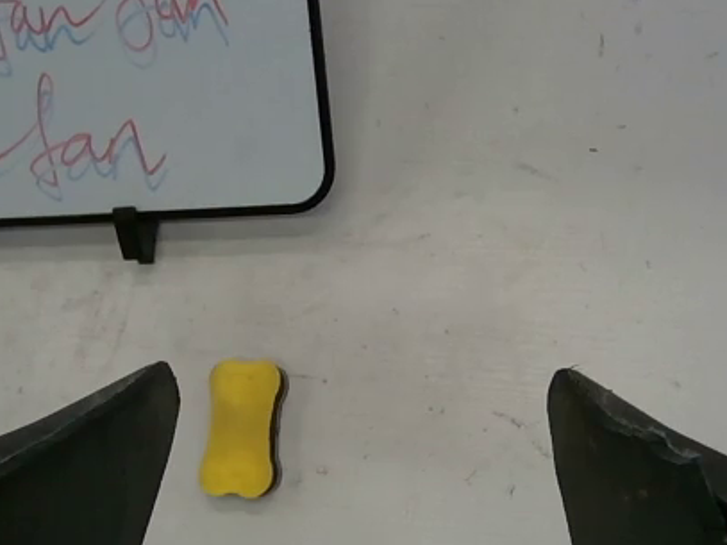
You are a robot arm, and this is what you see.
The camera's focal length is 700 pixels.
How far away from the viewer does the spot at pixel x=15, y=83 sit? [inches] approximately 15.4 in
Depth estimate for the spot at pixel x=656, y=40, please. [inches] approximately 16.3 in
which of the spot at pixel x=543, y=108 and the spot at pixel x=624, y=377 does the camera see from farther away the spot at pixel x=543, y=108
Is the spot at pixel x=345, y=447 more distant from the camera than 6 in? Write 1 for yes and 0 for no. 1
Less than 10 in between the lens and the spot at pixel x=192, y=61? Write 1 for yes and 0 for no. 0
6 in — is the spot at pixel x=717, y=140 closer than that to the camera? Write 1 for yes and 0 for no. 0
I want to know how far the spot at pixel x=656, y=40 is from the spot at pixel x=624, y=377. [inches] approximately 8.0 in
